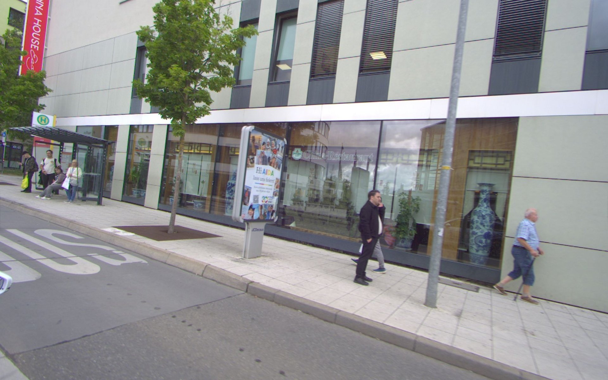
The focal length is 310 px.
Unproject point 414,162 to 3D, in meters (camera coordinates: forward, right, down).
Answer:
(8.14, 2.84, -0.91)

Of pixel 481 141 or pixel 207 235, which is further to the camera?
pixel 207 235

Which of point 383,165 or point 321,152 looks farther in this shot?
point 321,152

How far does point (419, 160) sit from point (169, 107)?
665 centimetres

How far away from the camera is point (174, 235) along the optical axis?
25.7 ft

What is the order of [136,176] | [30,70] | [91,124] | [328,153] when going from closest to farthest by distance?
[328,153] → [136,176] → [91,124] → [30,70]

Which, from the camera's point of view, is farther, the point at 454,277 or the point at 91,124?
the point at 91,124

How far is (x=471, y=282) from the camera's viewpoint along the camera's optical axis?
696 centimetres

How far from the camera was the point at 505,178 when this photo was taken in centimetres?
709

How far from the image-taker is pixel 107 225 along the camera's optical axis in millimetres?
8051

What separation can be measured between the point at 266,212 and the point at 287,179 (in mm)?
3726

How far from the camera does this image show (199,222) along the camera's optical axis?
1108 centimetres

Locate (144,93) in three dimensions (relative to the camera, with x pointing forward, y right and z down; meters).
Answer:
(8.51, -4.39, -2.74)

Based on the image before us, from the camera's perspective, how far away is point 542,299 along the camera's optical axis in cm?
620

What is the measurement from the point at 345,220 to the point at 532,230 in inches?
169

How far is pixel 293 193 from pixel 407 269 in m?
4.25

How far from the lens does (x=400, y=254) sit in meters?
7.69

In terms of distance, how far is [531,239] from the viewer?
5.88 metres

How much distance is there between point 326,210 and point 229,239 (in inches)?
111

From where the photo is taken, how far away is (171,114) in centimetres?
820

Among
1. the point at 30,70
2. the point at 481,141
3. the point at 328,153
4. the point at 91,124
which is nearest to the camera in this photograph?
the point at 481,141

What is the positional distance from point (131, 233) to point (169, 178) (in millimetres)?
6139

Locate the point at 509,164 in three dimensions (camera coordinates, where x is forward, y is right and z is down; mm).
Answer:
(6985, 4575, -723)
